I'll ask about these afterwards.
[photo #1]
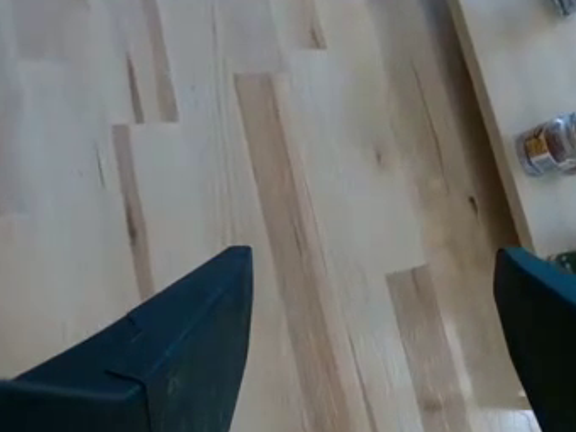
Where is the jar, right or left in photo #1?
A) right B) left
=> A
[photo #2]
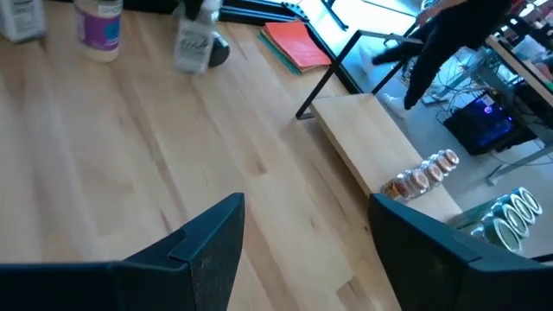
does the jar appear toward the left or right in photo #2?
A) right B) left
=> B
